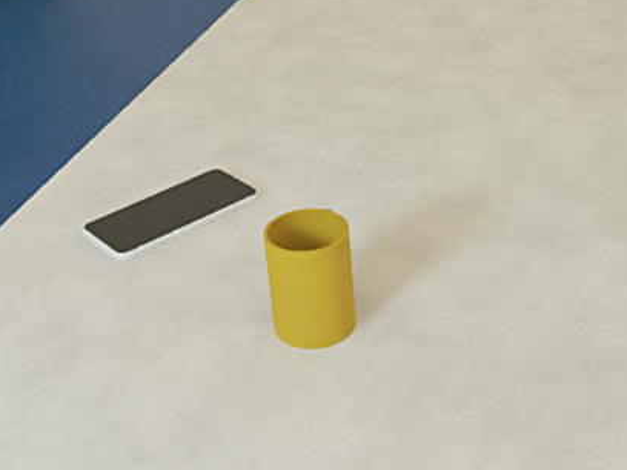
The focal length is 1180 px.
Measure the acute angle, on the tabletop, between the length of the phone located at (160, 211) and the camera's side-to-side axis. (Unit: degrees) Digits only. 39
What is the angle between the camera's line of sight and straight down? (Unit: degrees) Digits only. 59
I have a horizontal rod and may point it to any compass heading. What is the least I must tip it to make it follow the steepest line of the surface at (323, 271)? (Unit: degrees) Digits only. 90
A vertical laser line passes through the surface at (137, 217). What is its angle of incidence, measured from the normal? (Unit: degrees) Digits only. 0
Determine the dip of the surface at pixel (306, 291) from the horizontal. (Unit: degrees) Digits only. 90
